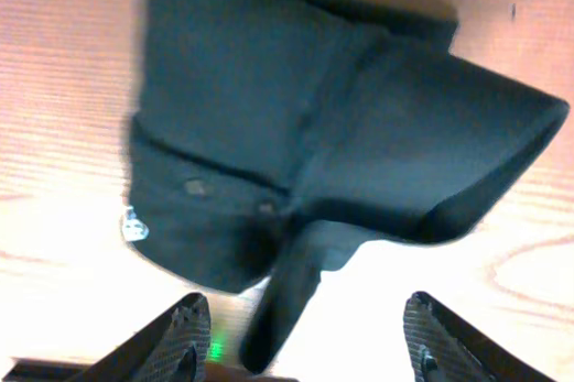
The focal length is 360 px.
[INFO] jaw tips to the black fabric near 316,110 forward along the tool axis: 0.101 meters
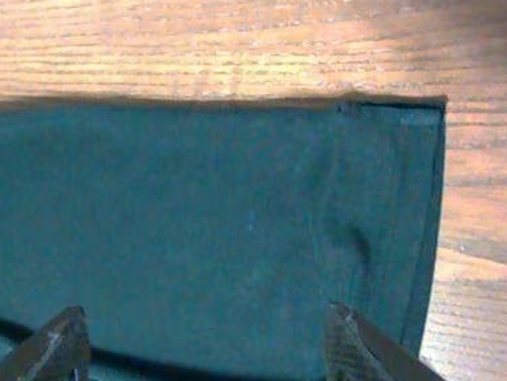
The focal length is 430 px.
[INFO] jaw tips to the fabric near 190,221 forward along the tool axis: 0.157 meters
